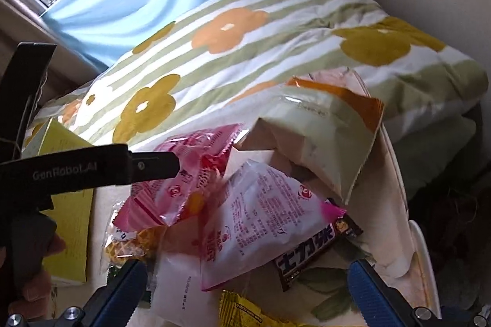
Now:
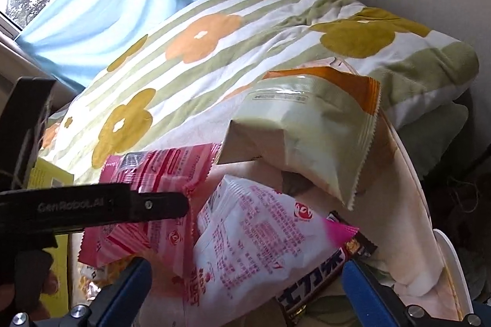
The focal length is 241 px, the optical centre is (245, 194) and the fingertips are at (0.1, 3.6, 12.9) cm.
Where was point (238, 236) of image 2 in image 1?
[253, 205]
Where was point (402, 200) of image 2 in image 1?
[387, 194]
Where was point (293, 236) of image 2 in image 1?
[295, 210]
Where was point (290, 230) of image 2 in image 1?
[294, 204]
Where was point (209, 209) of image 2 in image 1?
[230, 184]
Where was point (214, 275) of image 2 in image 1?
[230, 235]
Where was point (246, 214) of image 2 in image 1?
[262, 189]
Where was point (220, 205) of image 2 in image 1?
[241, 181]
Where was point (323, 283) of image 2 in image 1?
[315, 253]
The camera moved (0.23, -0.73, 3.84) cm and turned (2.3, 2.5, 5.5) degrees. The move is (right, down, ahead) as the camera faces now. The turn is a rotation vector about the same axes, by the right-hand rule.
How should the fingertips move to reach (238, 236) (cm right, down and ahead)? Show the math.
Match in image 1: (253, 205)
Lens distortion: small
Corrected for the turn = (253, 205) rotated by (-2.3, -2.5, -5.5) degrees = (244, 214)
Disparity in y = 214 − 236 = -22 px
Pixels from centre = 214 − 194 = 20 px
Depth = (focal length × move down − pixels from centre × move ahead) / disparity = (241 × (-0.73) − 20 × 3.84) / (-22) = (-175.93 − 76.8) / (-22) = -252.73 / (-22) = 11.5 cm
Right of the camera = (x − centre x) × depth / focal length = (238 − 245) × 11.5 / 241 = -0.3 cm
Down from the camera = (y − centre y) × depth / focal length = (236 − 194) × 11.5 / 241 = 2.0 cm
Offset = (right, down, depth) − fingertips = (-0.3, 2.0, 11.5) − (0.1, 3.6, 12.9) = (-0.4, -1.6, -1.4) cm
Would the fingertips close on that exact spot? no
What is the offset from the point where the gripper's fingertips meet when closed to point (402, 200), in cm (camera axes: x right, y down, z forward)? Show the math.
Match in image 1: (387, 194)
Lens distortion: too large to triangulate
Depth ≈ 13.5 cm
Right of the camera ≈ 10.5 cm
Down from the camera ≈ 0.4 cm
Offset = (right, down, depth) − fingertips = (10.5, 0.4, 13.5) − (0.1, 3.6, 12.9) = (10.4, -3.2, 0.6) cm
Would the fingertips close on that exact spot? no
